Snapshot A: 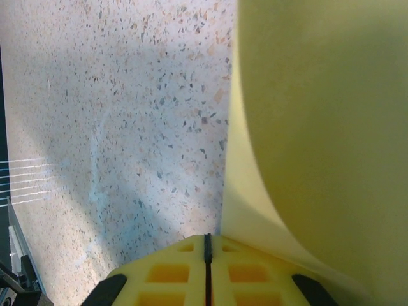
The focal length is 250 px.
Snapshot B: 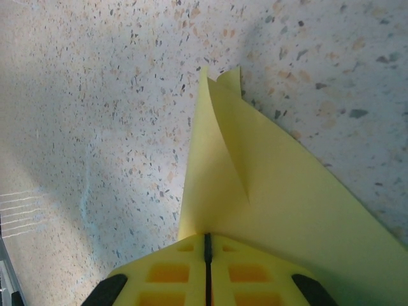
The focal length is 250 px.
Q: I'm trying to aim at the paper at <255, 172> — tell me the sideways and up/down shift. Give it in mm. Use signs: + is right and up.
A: +14, +34
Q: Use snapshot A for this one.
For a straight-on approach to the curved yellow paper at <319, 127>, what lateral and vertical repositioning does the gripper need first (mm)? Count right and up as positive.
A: +28, +51
